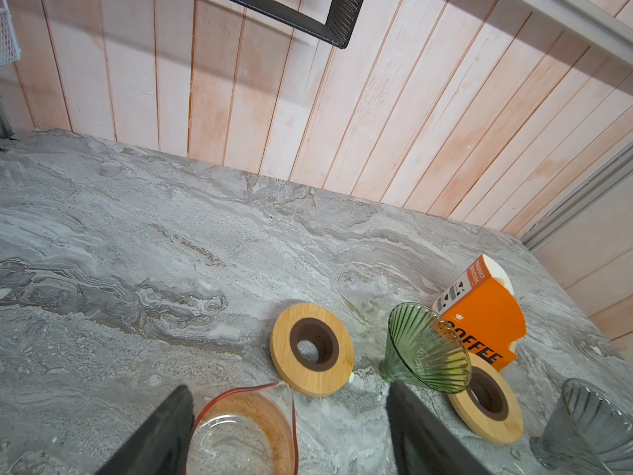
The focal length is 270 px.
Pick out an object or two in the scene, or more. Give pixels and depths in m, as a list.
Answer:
- amber jug (245,431): 0.243 m

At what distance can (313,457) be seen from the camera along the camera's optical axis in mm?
254

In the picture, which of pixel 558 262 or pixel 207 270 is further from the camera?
pixel 558 262

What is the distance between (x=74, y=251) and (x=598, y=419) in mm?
670

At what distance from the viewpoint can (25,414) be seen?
0.616 ft

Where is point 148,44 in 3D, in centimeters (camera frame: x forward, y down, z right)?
(37.4, -26.6, -24.8)

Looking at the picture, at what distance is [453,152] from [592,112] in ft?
0.881

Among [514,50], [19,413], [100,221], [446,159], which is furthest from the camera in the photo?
[446,159]

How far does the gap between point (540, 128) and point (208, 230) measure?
0.683 m

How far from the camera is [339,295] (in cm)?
40.6

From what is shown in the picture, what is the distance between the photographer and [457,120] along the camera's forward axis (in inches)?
21.90

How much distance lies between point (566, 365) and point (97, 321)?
711 mm

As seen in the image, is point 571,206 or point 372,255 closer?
point 372,255

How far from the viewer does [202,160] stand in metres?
0.498

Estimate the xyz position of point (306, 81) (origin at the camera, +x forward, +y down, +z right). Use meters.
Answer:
(0.454, -0.243, -0.021)

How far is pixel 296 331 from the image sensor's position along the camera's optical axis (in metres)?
0.307

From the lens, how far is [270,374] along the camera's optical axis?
290 mm

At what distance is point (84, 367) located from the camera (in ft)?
0.732
